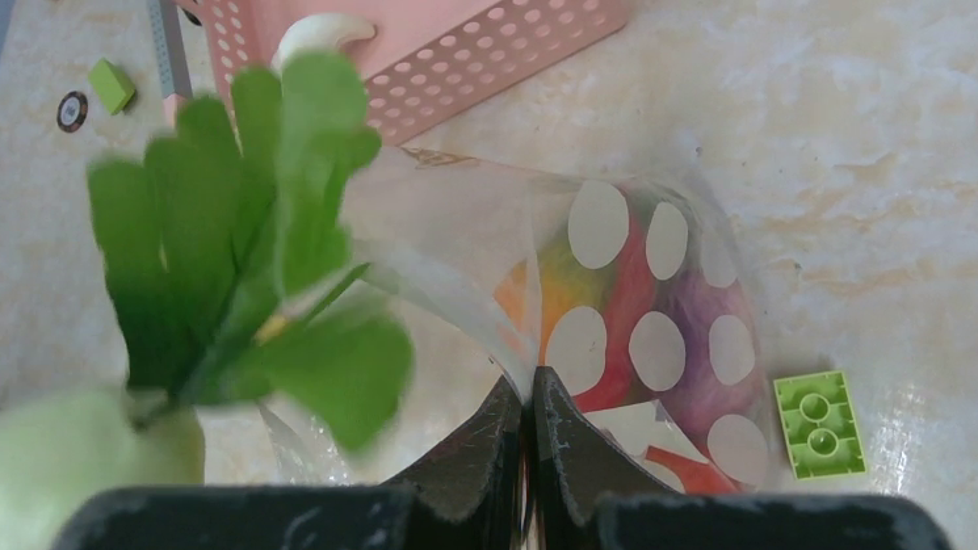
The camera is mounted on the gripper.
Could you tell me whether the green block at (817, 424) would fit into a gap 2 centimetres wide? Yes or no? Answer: No.
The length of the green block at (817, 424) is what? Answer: 4.6 centimetres or so.
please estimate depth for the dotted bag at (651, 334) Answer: 16.1 centimetres or so.
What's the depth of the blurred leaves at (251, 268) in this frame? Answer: 10.5 centimetres or so.
